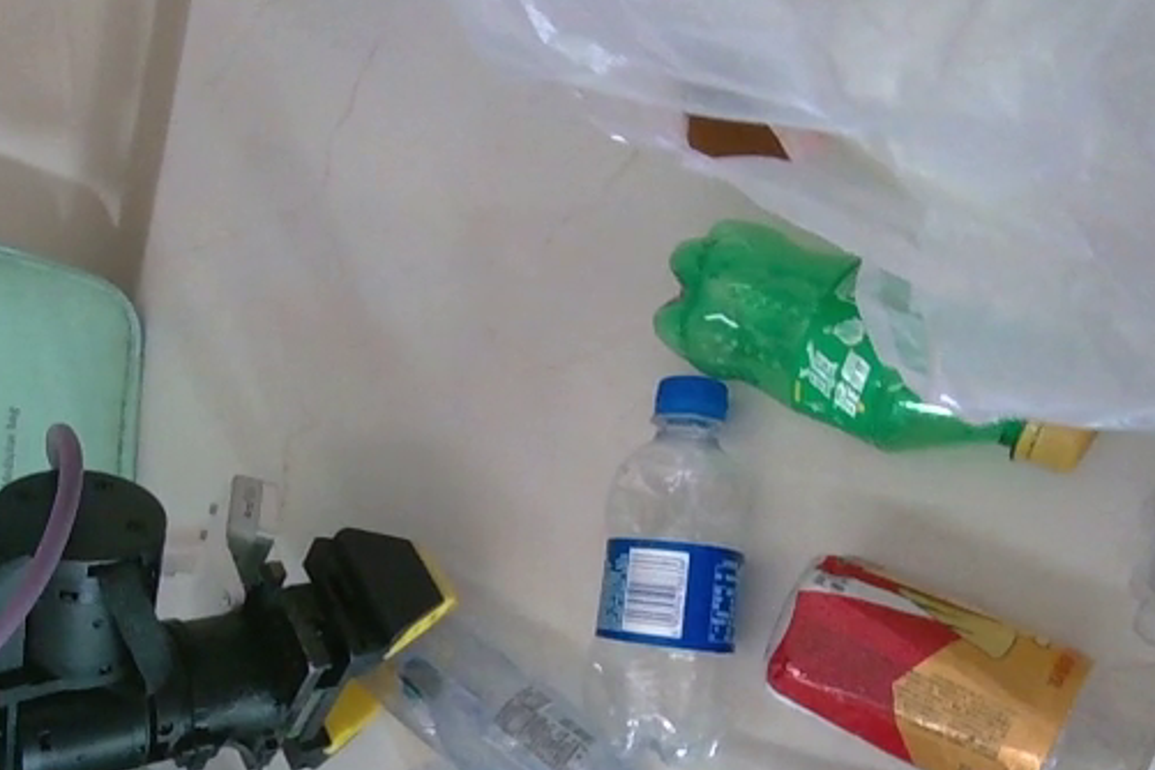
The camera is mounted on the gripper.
Q1. If the picture were flipped upside down, would the blue-labelled bottle seen at 676,506 be above the green bottle seen at 764,314? Answer in JSON.
A1. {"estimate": "yes"}

Q2. Suppose you trimmed away the right half of the picture. Would most of the green bottle seen at 764,314 remain? Answer in JSON.
A2. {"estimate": "no"}

Q3. Cropping slivers off the image's upper edge, which object is lost sooner, the blue-labelled bottle seen at 676,506 or the green bottle seen at 764,314? Answer in JSON.
A3. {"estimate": "the green bottle"}

Q4. Which side edge, left or right, would the green bottle seen at 764,314 leave the frame through if it took the shortest horizontal path out? Answer in JSON.
A4. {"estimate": "right"}

